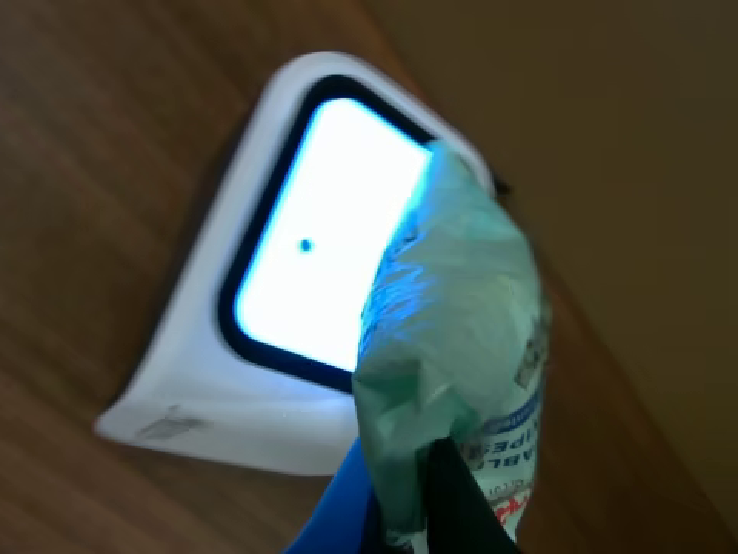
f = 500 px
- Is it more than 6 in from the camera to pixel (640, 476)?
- yep
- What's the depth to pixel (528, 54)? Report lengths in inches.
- Maybe 9.4 in.
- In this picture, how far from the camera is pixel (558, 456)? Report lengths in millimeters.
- Pixel (558, 456) sits about 309 mm away.
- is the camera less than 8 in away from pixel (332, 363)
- yep
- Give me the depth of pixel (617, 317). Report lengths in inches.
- Around 13.0 in.
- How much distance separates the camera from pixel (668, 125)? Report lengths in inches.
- Roughly 8.8 in from the viewpoint.
